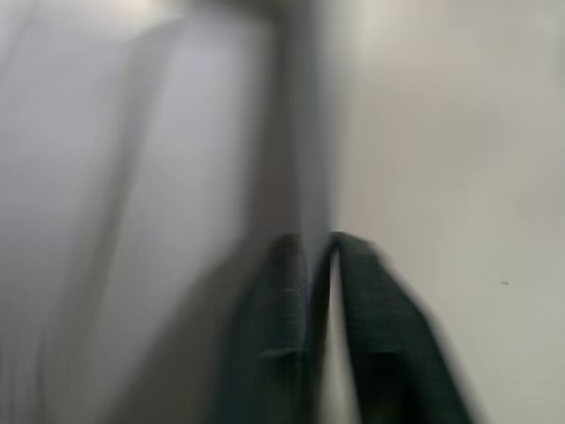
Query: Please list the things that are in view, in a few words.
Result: Dark gripper fingers, blurry greyish-white surface, pale surface, small dark speck
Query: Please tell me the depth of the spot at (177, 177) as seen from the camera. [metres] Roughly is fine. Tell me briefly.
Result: About 0.12 metres from the camera.
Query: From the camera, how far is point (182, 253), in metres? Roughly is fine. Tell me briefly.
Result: The camera is 0.10 metres from point (182, 253).
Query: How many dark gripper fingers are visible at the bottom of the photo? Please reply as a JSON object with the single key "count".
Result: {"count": 2}
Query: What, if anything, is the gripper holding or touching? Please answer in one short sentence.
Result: The gripper appears to be touching the edge of a blurry, greyish-white surface.
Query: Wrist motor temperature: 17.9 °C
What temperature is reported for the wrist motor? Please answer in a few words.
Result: 17.9 °C
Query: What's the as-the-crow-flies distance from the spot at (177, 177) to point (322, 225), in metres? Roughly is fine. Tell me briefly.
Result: Looks like 0.05 metres.
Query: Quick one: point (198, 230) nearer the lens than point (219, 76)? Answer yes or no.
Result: Yes
